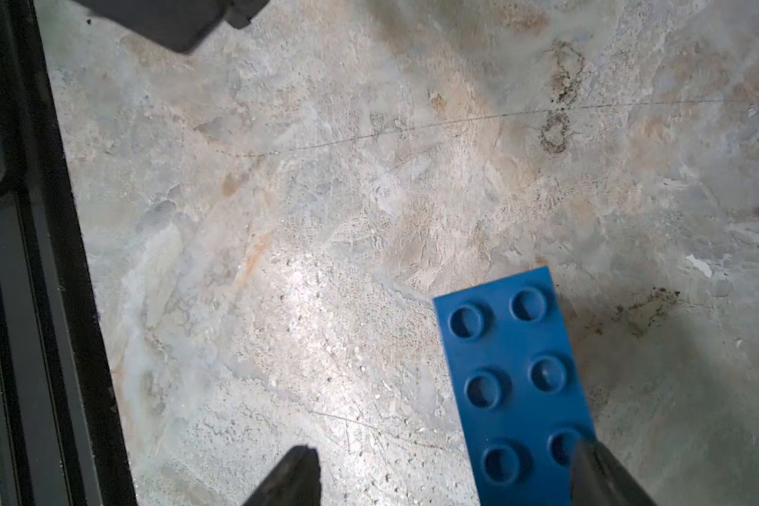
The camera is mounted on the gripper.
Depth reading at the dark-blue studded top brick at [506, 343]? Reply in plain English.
The estimated depth of the dark-blue studded top brick from the camera is 11.7 cm.
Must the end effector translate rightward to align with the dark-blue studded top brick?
Yes.
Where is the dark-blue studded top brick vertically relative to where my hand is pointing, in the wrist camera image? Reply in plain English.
To line the gripper up with the dark-blue studded top brick in its own frame, it must move 0.9 cm up.
